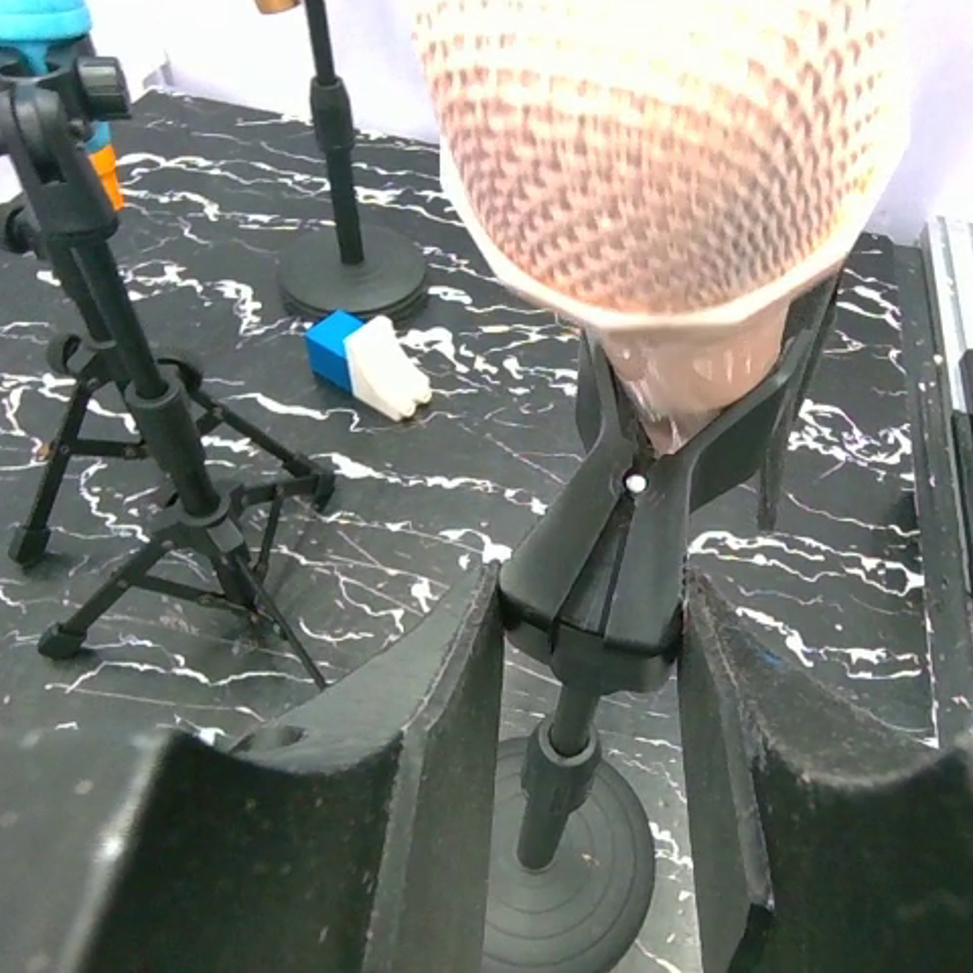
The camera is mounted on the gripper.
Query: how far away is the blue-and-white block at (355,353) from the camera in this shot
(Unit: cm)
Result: Around 48.8 centimetres
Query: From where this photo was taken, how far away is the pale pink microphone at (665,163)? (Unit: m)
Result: Around 0.087 metres
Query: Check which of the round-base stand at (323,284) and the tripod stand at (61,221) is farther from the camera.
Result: The round-base stand
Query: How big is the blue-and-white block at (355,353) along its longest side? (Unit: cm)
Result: Around 8.4 centimetres
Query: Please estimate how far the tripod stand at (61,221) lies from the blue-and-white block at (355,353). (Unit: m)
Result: Around 0.263 metres
